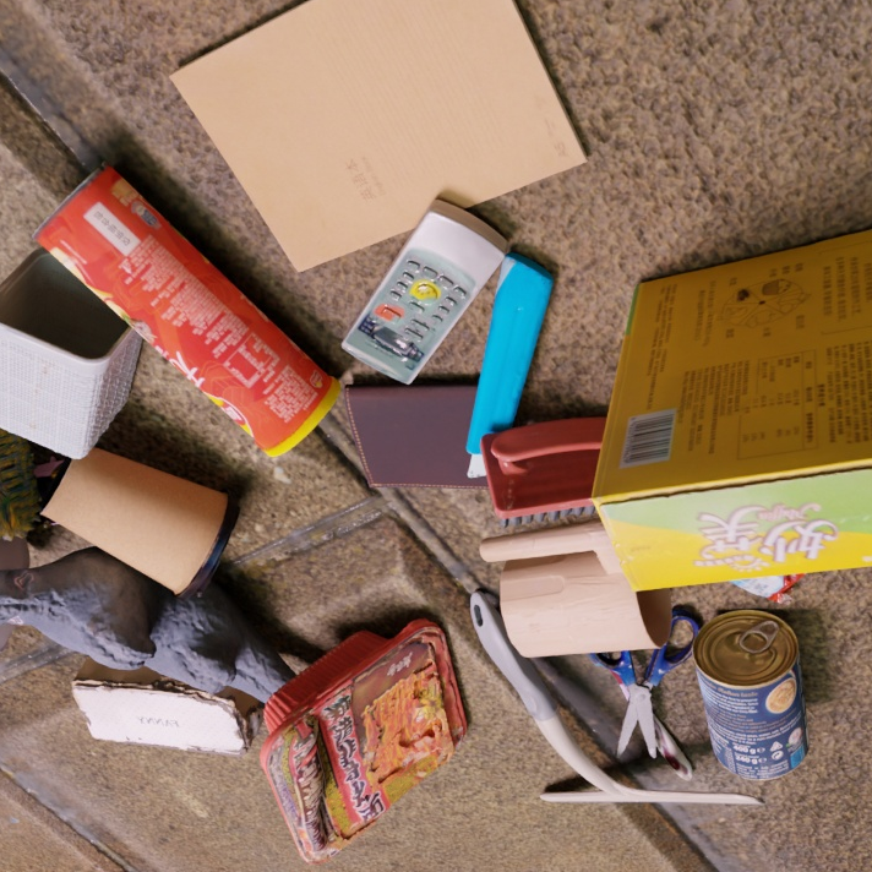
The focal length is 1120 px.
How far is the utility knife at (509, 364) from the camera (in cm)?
74.0
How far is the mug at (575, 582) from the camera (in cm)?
80.6
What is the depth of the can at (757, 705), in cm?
84.7
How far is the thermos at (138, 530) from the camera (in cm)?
85.7
